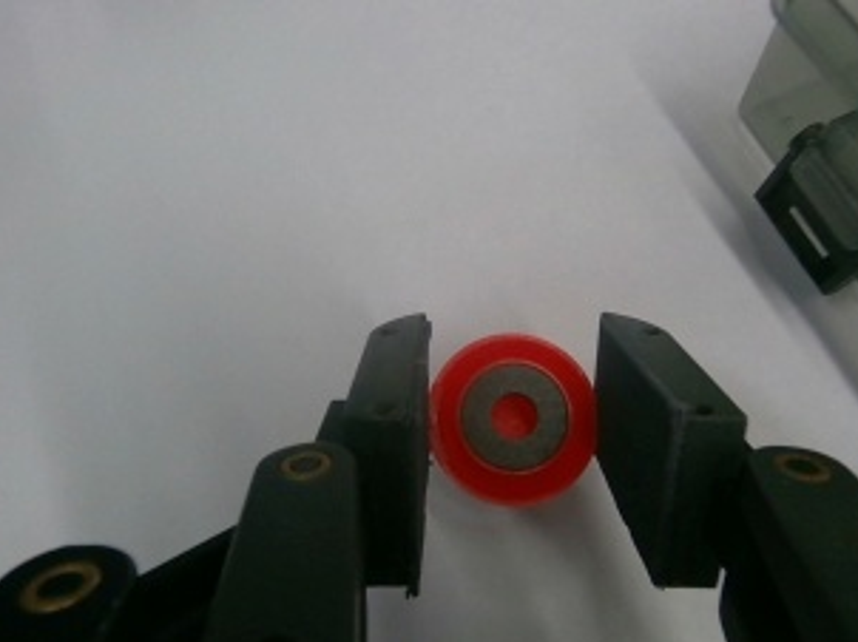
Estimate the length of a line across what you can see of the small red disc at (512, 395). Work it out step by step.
True size ≈ 2.4 cm
Edge pixels: (512, 336), (512, 504)
Size in the image = 504 − 336 = 168 px
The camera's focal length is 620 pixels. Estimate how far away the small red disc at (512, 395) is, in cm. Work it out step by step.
Distance from the camera = focal length × true size ÷ size in the image = 620 × 2.4 ÷ 168 = 8.9 cm
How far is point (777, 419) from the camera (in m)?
0.12
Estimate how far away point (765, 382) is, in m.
0.13
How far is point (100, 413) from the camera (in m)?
0.14
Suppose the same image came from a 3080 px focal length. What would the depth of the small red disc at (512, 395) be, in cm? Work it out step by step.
Distance from the camera = focal length × true size ÷ size in the image = 3080 × 2.4 ÷ 168 = 44.0 cm
